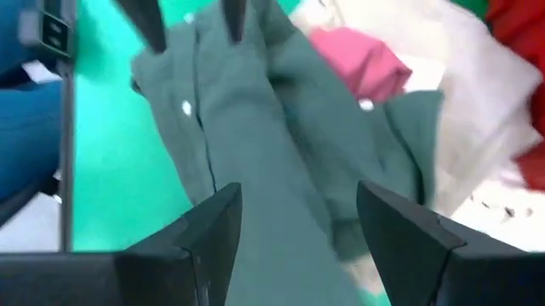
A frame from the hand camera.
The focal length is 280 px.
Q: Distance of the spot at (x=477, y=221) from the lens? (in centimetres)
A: 29.7 centimeters
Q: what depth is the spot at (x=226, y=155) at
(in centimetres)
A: 23.7 centimeters
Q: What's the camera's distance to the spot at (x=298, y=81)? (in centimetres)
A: 25.3 centimeters
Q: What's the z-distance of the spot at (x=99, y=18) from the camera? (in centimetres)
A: 38.6 centimeters
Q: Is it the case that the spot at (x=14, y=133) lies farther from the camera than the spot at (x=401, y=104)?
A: yes
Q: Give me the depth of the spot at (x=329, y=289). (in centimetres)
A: 20.6 centimeters
